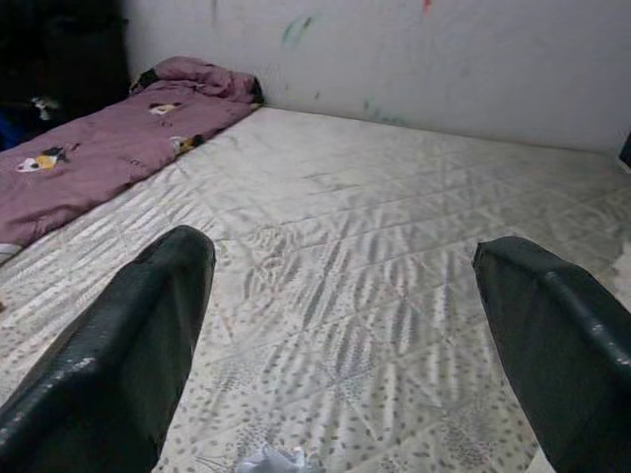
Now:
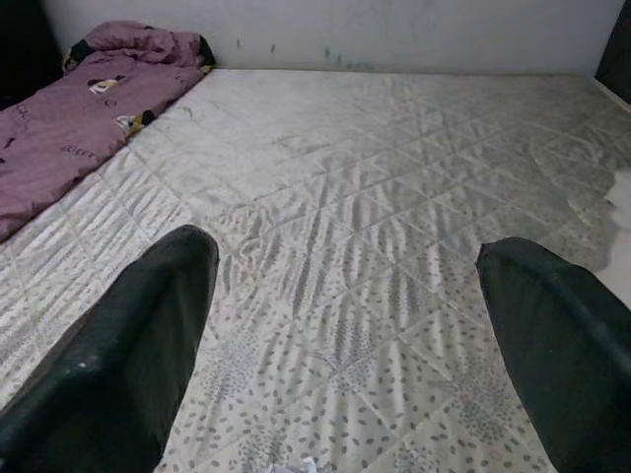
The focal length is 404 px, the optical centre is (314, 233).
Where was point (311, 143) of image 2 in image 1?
[340, 182]
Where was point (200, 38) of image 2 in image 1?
[254, 79]
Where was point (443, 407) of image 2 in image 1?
[429, 429]
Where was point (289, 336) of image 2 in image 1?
[296, 345]
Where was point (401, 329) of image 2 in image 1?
[400, 355]
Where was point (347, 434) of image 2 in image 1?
[336, 437]
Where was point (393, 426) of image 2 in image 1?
[380, 438]
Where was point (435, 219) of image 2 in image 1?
[446, 263]
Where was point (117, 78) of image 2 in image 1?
[176, 104]
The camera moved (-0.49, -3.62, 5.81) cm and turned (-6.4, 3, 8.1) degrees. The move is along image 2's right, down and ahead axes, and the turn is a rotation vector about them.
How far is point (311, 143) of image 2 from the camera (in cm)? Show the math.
Same point in image 1: (340, 182)
Lens distortion: small
Corrected for the turn = (340, 182) rotated by (6.4, -3, -8.1) degrees = (308, 134)
Disparity in y = 134 − 143 = -9 px, too small to triangulate
Estimated depth ≈ 93.8 cm
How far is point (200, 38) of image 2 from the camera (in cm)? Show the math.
Same point in image 1: (254, 79)
Lens distortion: small
Corrected for the turn = (254, 79) rotated by (6.4, -3, -8.1) degrees = (203, 35)
Disparity in x = 203 − 200 = 3 px, too small to triangulate
Estimated depth ≈ 127.4 cm
